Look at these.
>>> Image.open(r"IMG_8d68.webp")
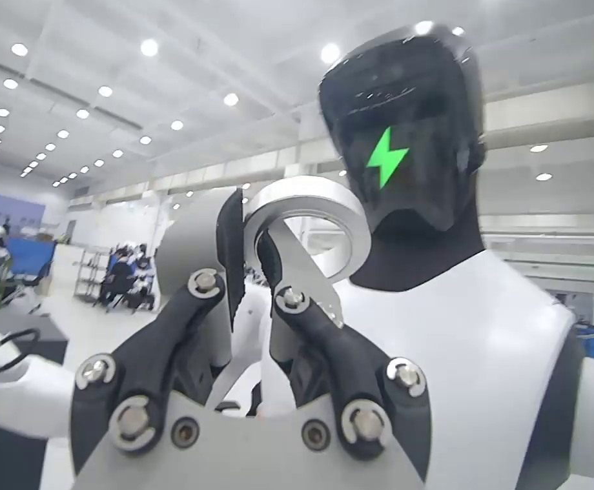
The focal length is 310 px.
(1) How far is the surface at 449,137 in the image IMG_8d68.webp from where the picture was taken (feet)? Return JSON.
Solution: {"value_ft": 1.0}
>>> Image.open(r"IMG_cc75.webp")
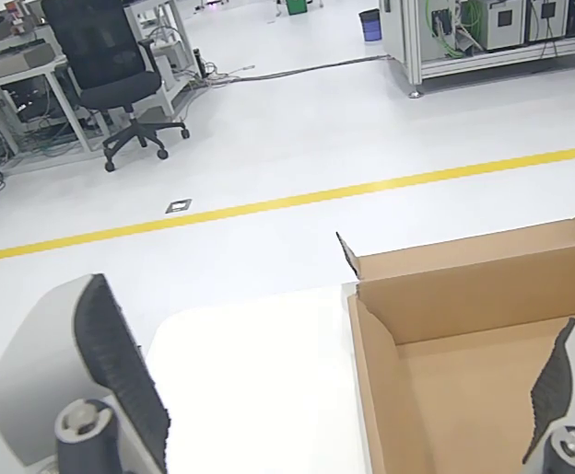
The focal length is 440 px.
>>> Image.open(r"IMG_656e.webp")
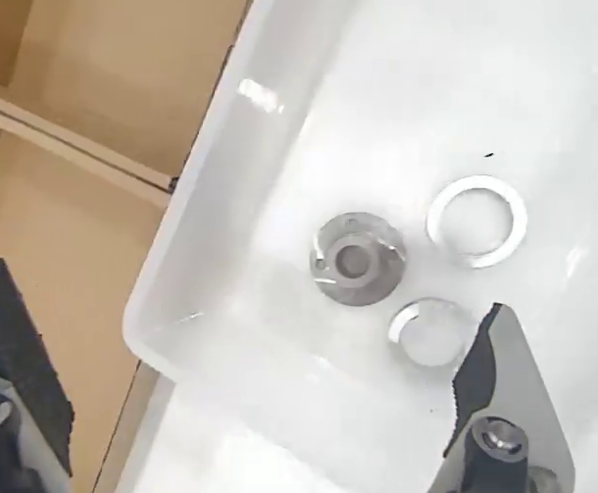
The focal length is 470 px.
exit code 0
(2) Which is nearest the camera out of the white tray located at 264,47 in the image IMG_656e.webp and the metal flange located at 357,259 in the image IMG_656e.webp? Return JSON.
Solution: {"value": "white tray"}
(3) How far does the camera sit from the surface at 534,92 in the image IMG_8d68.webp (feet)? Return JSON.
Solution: {"value_ft": 14.0}
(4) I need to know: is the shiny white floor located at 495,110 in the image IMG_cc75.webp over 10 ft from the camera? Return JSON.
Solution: {"value": false}
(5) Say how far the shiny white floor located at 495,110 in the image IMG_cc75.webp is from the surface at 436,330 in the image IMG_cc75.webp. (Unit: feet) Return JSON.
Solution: {"value_ft": 8.7}
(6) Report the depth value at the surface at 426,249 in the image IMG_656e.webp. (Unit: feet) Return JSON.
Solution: {"value_ft": 0.9}
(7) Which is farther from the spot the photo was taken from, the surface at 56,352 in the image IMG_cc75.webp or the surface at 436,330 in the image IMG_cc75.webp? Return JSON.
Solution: {"value": "surface at 436,330 in the image IMG_cc75.webp"}
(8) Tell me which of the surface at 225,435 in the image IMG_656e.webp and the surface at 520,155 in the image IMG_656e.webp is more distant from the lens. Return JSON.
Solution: {"value": "surface at 225,435 in the image IMG_656e.webp"}
